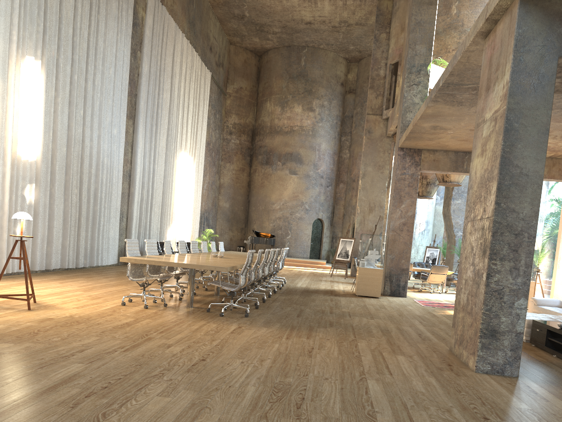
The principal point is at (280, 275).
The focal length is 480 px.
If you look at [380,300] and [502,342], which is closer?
[502,342]

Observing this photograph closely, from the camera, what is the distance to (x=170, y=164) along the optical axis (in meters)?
18.3

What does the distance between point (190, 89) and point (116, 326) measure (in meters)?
16.2

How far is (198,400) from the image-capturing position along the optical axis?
3.50 m

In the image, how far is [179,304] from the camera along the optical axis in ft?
26.5

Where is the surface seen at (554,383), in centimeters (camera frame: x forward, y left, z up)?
(492, -279, -109)

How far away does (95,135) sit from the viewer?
1257cm

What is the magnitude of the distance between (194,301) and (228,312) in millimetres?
1148

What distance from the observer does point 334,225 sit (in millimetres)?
27969

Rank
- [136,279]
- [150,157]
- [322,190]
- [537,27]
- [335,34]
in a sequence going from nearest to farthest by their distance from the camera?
[537,27]
[136,279]
[150,157]
[335,34]
[322,190]

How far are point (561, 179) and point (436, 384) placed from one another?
32.9ft

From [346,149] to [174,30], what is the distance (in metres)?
12.9

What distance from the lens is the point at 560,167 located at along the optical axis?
12.1 meters

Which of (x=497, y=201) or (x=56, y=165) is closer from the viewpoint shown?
(x=497, y=201)

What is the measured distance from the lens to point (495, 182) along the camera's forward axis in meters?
4.98

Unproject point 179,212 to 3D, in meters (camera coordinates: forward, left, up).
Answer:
(19.84, 4.16, 2.63)

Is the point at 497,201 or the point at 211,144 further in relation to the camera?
the point at 211,144

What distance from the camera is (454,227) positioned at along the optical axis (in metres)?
18.7

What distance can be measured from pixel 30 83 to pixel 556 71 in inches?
371

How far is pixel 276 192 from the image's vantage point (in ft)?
86.4

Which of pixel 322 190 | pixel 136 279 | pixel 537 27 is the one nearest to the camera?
pixel 537 27

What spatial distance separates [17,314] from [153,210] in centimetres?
1140

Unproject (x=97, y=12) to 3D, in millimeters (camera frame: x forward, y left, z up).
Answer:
(12094, 4603, 6610)
